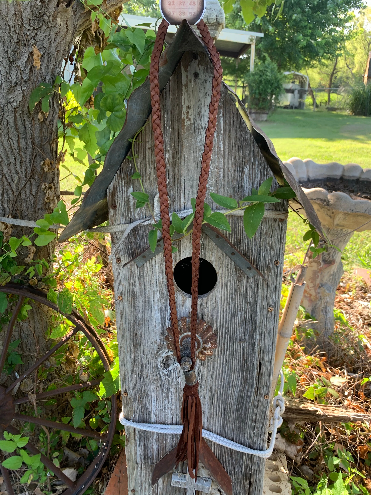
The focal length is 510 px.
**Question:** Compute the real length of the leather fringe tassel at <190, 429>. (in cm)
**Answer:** About 10.9 centimetres.

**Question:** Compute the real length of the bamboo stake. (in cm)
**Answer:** About 19.9 centimetres.

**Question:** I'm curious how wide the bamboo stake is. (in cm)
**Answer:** About 1.9 centimetres.

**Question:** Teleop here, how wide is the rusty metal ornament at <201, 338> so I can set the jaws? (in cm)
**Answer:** About 6.4 centimetres.

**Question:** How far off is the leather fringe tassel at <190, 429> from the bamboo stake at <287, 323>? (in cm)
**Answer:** About 22.5 centimetres.

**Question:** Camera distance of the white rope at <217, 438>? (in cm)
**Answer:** About 67.6 centimetres.

